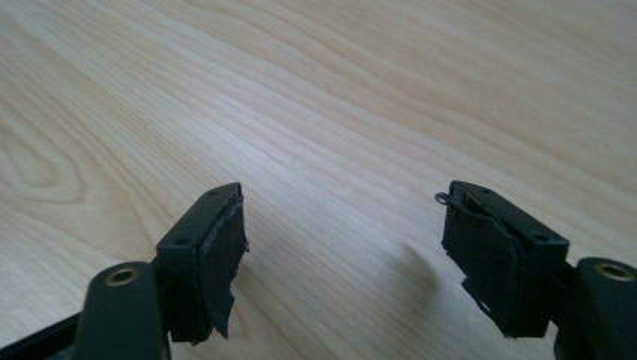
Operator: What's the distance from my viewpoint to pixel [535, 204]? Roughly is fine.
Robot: roughly 13 centimeters
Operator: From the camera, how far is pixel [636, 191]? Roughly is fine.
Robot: roughly 13 centimeters
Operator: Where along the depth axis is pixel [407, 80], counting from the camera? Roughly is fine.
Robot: roughly 16 centimeters
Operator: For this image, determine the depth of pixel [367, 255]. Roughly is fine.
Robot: roughly 11 centimeters
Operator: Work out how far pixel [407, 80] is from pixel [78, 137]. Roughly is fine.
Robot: roughly 15 centimeters
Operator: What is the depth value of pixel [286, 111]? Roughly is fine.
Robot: roughly 14 centimeters
